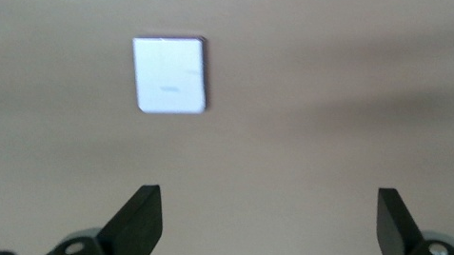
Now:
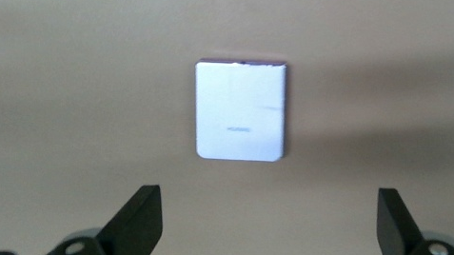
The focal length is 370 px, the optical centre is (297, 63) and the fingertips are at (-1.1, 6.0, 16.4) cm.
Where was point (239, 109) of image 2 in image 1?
[169, 74]
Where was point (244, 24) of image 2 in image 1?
[169, 8]
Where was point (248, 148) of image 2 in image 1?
[178, 104]
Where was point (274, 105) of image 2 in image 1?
[195, 69]
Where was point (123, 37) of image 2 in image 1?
[77, 21]
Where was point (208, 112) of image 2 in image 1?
[146, 76]
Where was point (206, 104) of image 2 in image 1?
[143, 70]
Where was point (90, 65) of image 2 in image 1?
[54, 44]
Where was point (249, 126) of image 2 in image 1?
[177, 86]
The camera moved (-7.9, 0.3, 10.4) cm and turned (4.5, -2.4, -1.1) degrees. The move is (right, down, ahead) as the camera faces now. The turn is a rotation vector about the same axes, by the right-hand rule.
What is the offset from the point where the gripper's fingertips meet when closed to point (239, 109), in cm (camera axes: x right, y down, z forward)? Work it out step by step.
Same point in image 1: (169, 74)
Lens distortion: small
With the camera's turn undone = (169, 74) rotated by (-4.5, 2.4, 1.1) degrees = (185, 101)
Shift in x = 185 - 239 = -54 px
Pixels from centre = 185 - 297 = -112 px
Depth = (focal length · move right - pixels from centre · move ahead) / shift = (370 · (-7.9) - (-112) · 10.4) / (-54) = (-2923 - (-1164.8)) / (-54) = -1758.2 / (-54) = 32.6 cm
Right of the camera = (x - centre x) · depth / focal length = (239 - 297) · 32.6 / 370 = -5.1 cm
Down from the camera = (y - centre y) · depth / focal length = (109 - 63) · 32.6 / 370 = 4.1 cm
Offset = (right, down, depth) - fingertips = (-5.1, 4.1, 32.6) - (-1.1, 6.0, 16.4) = (-4.0, -1.9, 16.2) cm
Between the fingers? no
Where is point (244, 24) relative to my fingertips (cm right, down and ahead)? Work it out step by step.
Same point in image 1: (169, 8)
Lens distortion: small
With the camera's turn undone = (169, 8) rotated by (-4.5, 2.4, 1.1) degrees = (188, 36)
Shift in x = 188 - 244 = -56 px
Pixels from centre = 188 - 297 = -109 px
Depth = (focal length · move right - pixels from centre · move ahead) / shift = (370 · (-7.9) - (-109) · 10.4) / (-56) = (-2923 - (-1133.6)) / (-56) = -1789.4 / (-56) = 32.0 cm
Right of the camera = (x - centre x) · depth / focal length = (244 - 297) · 32.0 / 370 = -4.6 cm
Down from the camera = (y - centre y) · depth / focal length = (24 - 63) · 32.0 / 370 = -3.4 cm
Offset = (right, down, depth) - fingertips = (-4.6, -3.4, 32.0) - (-1.1, 6.0, 16.4) = (-3.5, -9.4, 15.6) cm
Between the fingers? no
